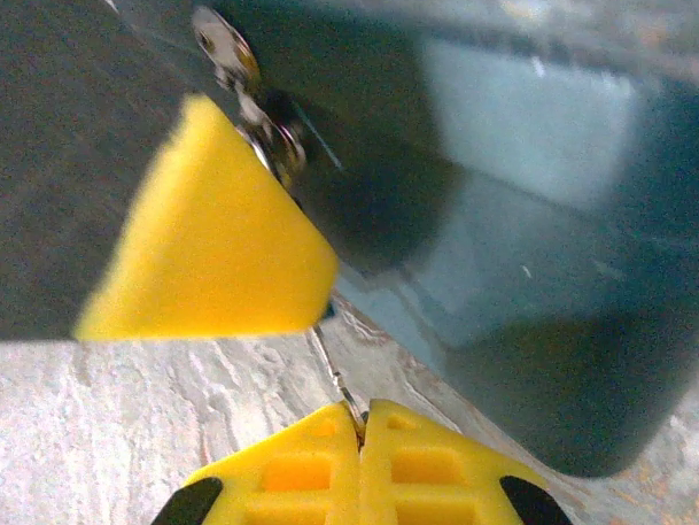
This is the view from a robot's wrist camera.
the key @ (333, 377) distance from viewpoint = 0.154 m.
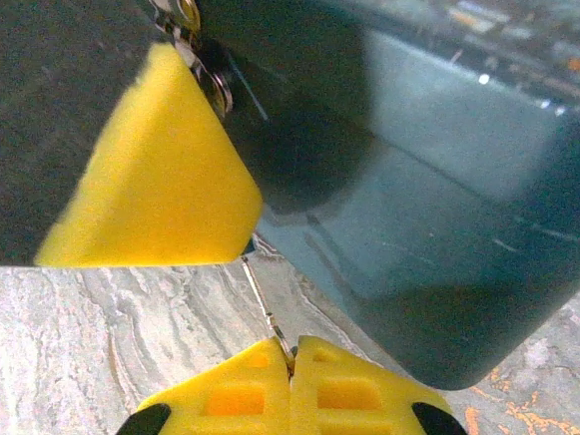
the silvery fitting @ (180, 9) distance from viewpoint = 0.079 m.
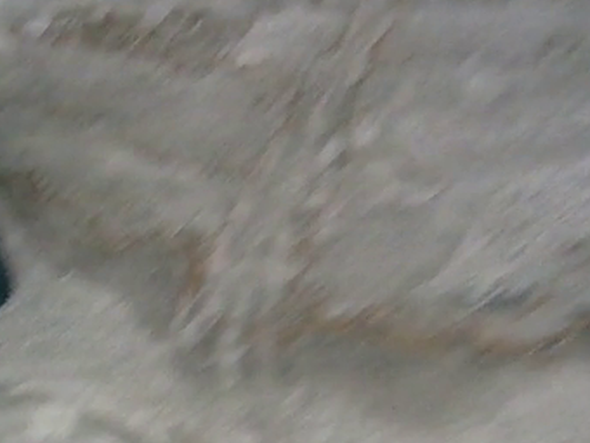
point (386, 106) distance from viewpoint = 0.302 m.
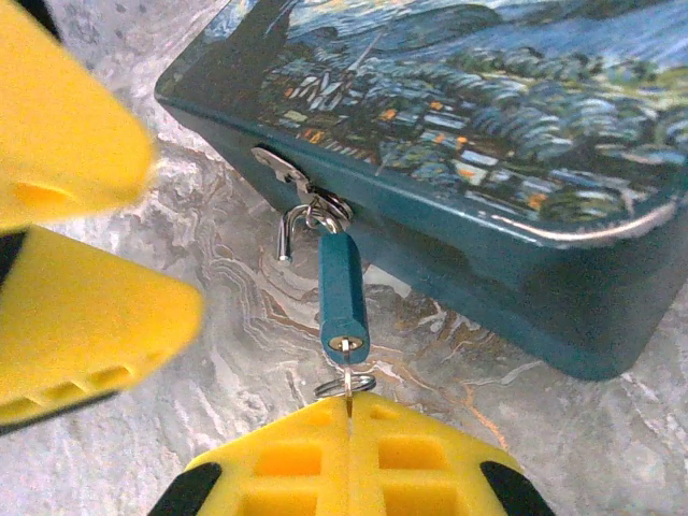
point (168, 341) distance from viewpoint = 0.114 m.
